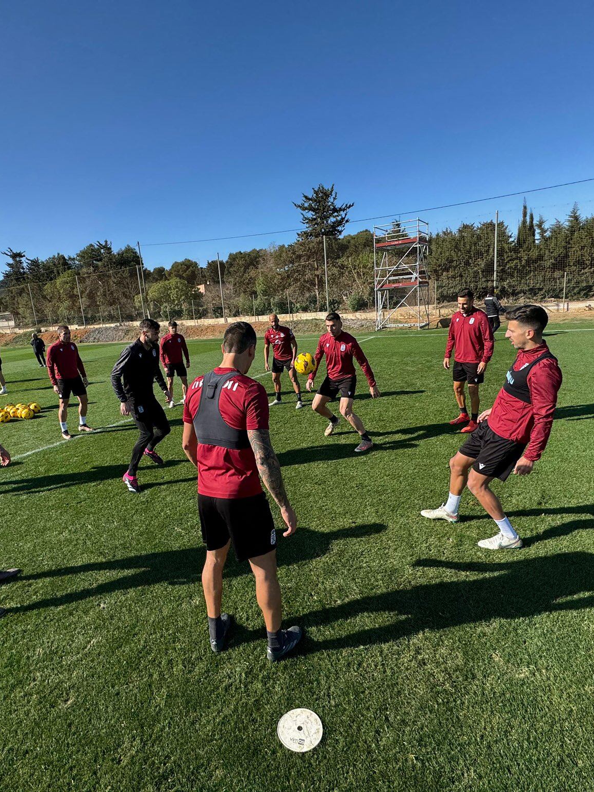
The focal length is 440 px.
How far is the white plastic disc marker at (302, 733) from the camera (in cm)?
262.3
